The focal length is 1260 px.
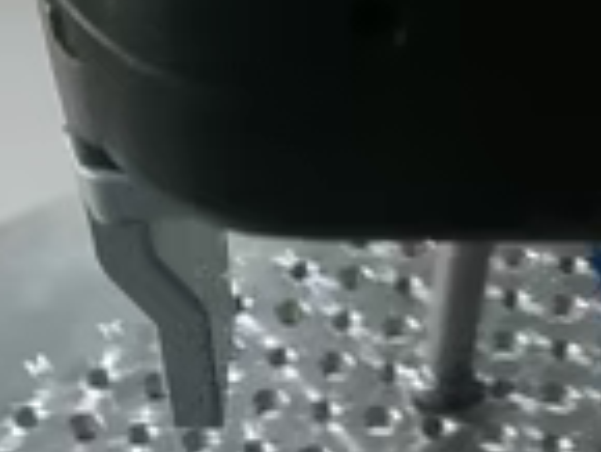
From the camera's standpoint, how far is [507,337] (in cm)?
32.0

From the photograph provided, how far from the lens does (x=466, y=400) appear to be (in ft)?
1.00

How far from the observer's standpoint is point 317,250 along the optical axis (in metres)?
0.34

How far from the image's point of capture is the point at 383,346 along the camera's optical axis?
318mm

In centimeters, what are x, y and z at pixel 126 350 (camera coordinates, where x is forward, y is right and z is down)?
(32.0, -4.4, 3.2)

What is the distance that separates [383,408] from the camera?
30.7cm

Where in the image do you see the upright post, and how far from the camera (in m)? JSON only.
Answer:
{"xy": [458, 325], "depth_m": 0.286}

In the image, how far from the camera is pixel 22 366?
0.32m

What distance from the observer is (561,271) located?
334 mm

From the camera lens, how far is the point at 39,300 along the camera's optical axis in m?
0.33
